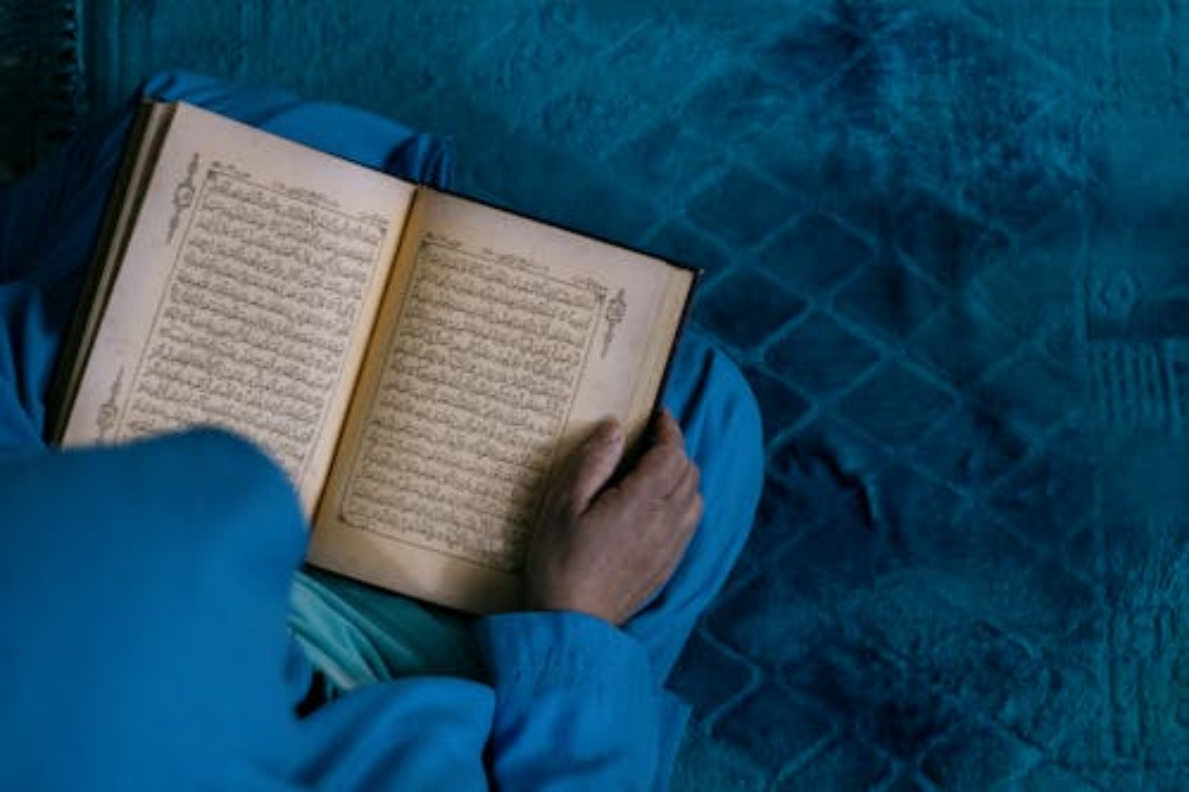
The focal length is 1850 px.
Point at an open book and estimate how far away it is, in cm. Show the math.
Location: (360, 346)
Edges: (98, 255), (636, 436)
Size in pixels = sqrt((636 - 98)^2 + (436 - 255)^2) = 568 px
Actual size: about 33.0 cm
Depth = focal length * actual size / size in pixels = 1850 * 33.0 / 568 = 107.5 cm
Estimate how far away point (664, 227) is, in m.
1.432
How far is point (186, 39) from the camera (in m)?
1.486
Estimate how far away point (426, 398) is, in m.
1.084
